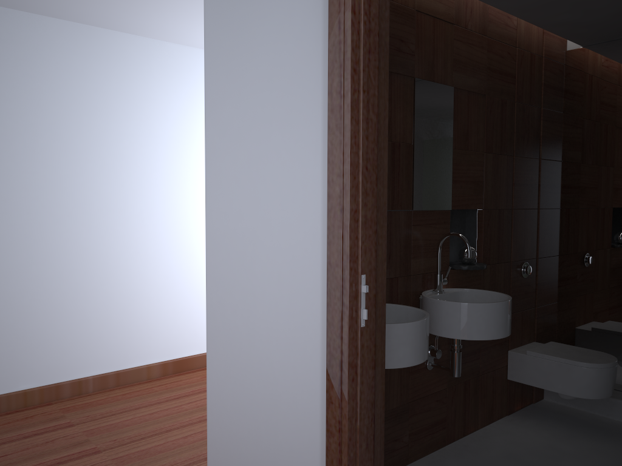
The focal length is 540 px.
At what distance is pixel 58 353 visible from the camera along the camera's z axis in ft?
11.6

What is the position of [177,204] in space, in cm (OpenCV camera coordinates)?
(-100, -22, 404)

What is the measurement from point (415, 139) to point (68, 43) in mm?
2388

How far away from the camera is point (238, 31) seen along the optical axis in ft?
5.92

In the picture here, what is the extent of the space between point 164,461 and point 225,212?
4.99 ft

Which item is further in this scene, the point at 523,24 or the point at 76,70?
the point at 76,70

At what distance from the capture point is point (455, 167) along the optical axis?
2833 millimetres

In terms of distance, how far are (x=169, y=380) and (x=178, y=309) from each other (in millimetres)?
517

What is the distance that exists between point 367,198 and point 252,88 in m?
0.62

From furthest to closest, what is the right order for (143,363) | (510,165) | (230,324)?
(143,363)
(510,165)
(230,324)

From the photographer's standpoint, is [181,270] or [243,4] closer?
[243,4]

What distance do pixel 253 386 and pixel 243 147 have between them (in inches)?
31.7

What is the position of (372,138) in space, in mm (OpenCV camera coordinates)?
(160, -247, 1397)

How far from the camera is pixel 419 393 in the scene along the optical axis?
2.72 meters

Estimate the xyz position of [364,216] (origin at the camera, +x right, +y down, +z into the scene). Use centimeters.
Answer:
(14, -4, 139)

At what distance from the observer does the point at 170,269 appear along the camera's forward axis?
403 cm

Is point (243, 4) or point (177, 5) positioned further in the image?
point (177, 5)

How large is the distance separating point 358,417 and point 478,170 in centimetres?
194

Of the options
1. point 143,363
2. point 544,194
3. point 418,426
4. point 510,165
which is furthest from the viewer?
point 143,363

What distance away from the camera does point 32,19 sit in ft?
11.0

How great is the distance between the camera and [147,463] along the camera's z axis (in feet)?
8.82

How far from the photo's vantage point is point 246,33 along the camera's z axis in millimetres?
1770

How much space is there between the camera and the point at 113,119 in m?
3.70
